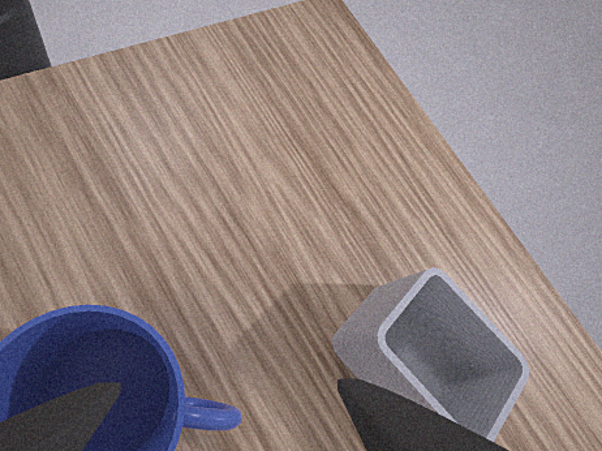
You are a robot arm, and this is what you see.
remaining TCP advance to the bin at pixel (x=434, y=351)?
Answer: Roughly 183 mm
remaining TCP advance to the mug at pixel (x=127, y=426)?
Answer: Roughly 110 mm
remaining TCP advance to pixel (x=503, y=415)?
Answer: Roughly 109 mm
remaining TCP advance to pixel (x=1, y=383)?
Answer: Roughly 42 mm
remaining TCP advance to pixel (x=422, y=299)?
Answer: Roughly 163 mm
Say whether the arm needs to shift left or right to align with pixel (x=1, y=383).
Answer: Left
